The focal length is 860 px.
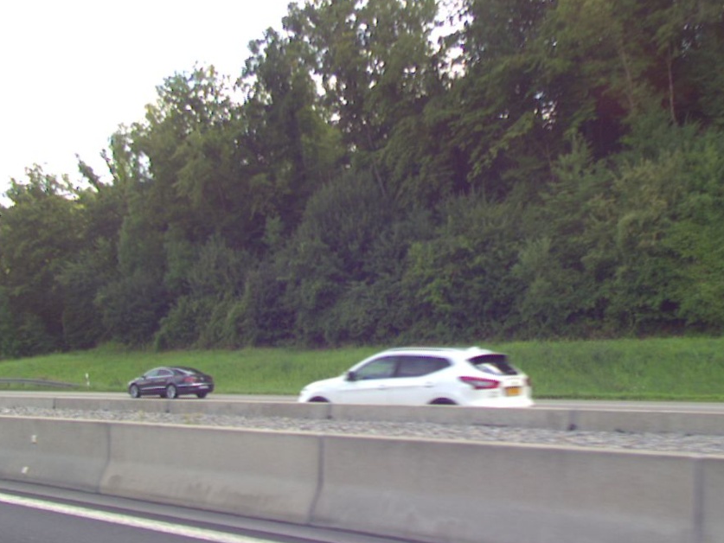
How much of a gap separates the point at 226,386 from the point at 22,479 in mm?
23358

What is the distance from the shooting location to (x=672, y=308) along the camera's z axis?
43.7m

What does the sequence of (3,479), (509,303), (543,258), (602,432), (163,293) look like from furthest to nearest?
(163,293) > (509,303) > (543,258) > (3,479) > (602,432)

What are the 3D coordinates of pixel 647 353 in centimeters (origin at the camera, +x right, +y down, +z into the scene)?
(1170, 328, 3582)

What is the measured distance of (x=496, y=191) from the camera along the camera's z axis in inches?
2392

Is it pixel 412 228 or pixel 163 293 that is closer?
pixel 412 228

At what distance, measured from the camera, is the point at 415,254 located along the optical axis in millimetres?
52513

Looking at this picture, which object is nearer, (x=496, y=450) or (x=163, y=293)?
(x=496, y=450)

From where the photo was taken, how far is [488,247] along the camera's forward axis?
5010cm

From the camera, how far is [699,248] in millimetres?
41012

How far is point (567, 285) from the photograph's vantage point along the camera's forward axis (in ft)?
153

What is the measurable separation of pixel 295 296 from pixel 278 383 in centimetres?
1239

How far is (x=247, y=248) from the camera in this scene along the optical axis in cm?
7811

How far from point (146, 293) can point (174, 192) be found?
11.6 metres

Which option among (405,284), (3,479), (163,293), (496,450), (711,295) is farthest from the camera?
(163,293)

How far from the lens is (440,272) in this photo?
51.5 m

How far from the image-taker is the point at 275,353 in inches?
2239

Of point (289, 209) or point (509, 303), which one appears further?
point (289, 209)

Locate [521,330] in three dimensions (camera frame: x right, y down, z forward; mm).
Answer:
(8980, 3283, 49193)

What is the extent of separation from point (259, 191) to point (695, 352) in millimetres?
44180

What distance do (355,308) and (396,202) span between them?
12.5m

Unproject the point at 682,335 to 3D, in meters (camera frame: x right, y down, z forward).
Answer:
(15.44, 3.07, 42.20)

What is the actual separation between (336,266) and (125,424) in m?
44.6
